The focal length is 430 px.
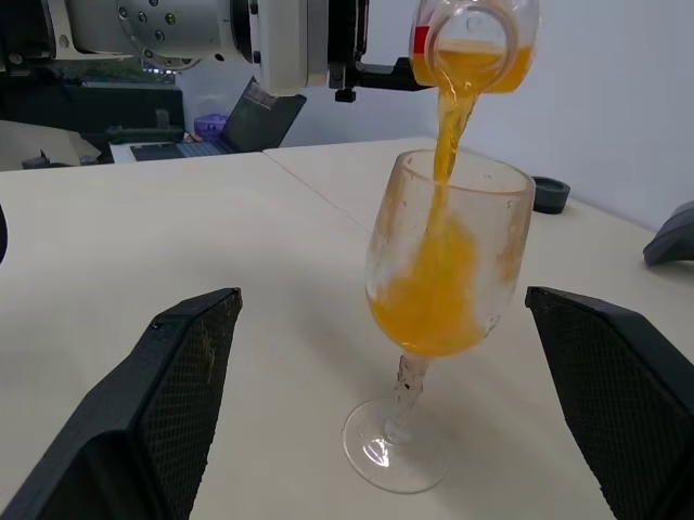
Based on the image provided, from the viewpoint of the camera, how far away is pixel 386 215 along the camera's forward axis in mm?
195

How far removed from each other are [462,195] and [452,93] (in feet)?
0.185

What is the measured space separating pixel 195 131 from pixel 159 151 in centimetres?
14.9

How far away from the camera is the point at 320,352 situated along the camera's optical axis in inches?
12.68

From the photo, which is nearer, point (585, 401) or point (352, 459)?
point (585, 401)

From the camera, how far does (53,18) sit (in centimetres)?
22.8

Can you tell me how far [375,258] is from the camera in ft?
0.669

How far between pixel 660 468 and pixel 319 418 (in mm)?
230

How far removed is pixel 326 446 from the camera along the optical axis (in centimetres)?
25.4

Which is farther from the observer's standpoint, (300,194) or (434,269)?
(300,194)

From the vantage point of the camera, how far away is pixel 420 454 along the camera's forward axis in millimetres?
256

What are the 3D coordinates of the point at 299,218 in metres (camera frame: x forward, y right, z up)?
(0.521, -0.054, 0.054)

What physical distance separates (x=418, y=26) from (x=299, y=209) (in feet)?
1.186

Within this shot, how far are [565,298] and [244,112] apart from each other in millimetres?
1077

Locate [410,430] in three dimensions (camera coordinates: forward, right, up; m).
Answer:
(0.270, 0.042, -0.107)

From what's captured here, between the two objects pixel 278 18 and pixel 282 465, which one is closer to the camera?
pixel 278 18

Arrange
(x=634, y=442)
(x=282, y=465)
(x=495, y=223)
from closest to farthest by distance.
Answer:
(x=634, y=442) < (x=495, y=223) < (x=282, y=465)

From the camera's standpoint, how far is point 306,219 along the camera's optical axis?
52.3 centimetres

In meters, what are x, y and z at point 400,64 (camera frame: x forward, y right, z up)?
(0.231, 0.031, 0.109)

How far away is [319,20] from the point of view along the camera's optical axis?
0.603 ft

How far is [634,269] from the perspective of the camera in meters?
0.493

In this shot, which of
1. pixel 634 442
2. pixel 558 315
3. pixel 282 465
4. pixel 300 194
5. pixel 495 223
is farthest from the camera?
pixel 300 194

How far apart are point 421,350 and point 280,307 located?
7.17 inches
